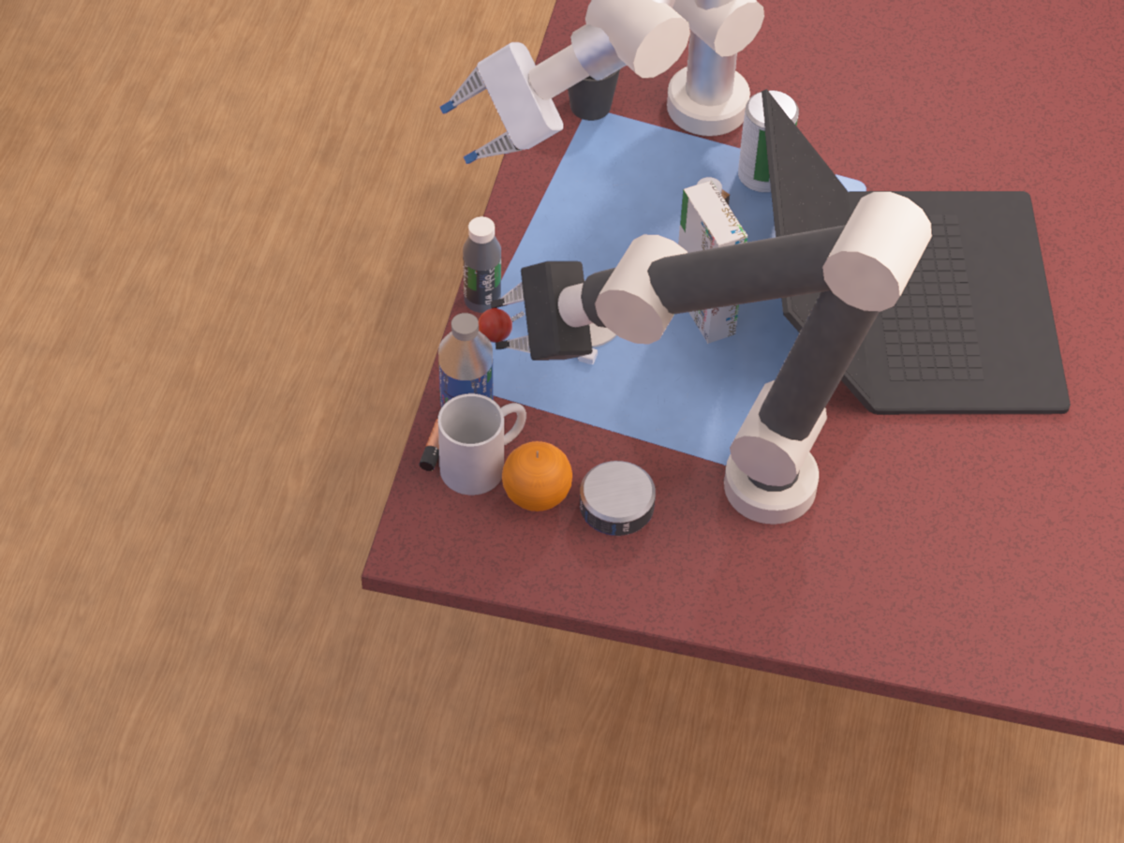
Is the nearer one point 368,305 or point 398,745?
point 398,745

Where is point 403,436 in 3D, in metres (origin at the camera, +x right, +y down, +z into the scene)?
(-0.237, 0.022, 3.420)

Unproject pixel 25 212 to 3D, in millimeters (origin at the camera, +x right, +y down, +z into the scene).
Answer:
(-862, -337, 3677)

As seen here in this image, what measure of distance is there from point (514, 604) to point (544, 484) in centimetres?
13.8

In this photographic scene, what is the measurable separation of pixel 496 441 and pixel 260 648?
0.786 metres

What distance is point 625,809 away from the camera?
3.051m

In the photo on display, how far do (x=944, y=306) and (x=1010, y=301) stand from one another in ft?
0.268

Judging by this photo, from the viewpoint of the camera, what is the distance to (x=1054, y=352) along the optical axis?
8.970 ft

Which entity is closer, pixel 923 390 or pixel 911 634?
pixel 911 634

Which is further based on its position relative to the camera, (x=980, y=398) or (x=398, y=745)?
(x=398, y=745)

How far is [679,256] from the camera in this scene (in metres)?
2.403

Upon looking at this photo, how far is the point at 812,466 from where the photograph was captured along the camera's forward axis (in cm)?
259.7

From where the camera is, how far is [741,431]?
8.234 ft

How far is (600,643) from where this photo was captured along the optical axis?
320.7 centimetres

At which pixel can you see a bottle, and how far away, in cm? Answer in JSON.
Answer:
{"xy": [465, 361], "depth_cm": 257.0}

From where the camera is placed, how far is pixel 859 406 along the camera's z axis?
269.6 centimetres

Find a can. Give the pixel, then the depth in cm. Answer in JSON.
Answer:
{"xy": [617, 498], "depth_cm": 256.6}

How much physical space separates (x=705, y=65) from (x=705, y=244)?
1.131 ft

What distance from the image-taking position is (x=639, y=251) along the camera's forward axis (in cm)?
243.9
